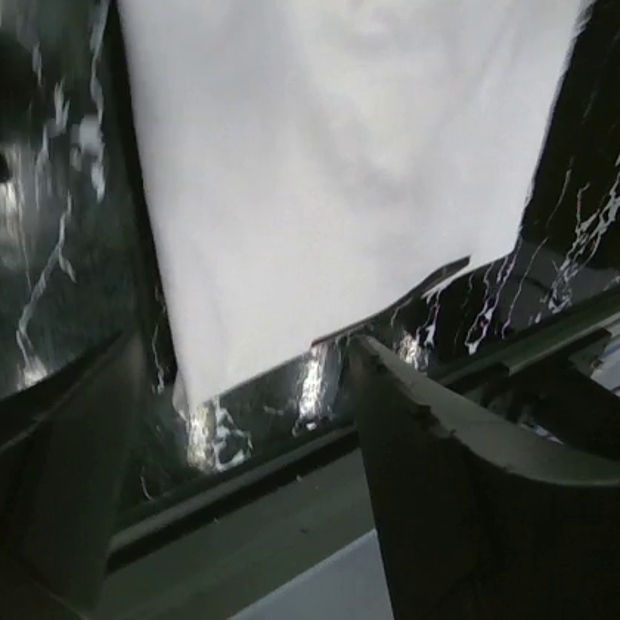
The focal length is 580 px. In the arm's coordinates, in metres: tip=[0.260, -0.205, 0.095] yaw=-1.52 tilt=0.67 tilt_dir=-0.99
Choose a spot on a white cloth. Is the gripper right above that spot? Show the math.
White cloth: at (346, 73)
Where the gripper would land: (116, 225)
Error right in the picture ≈ 0.085 m
Error up in the picture ≈ 0.047 m
Picture right, in the arm's axes = (cos(yaw), sin(yaw)) = (cos(-1.52), sin(-1.52)) = (0.051, -0.999)
Picture up, in the arm's axes = (-sin(yaw), cos(yaw)) = (0.999, 0.051)
Move = error right × picture right + error up × picture up = 0.085 × (0.051, -0.999) + 0.047 × (0.999, 0.051) = (0.051, -0.083) m
Target = tip + move = (0.260, -0.205) + (0.051, -0.083) = (0.311, -0.288) m
Distance to move = √(0.051² + (-0.083)²) = 0.097 m
Lined up (within 0.02 m)? 0.097 ≥ 0.02, so no
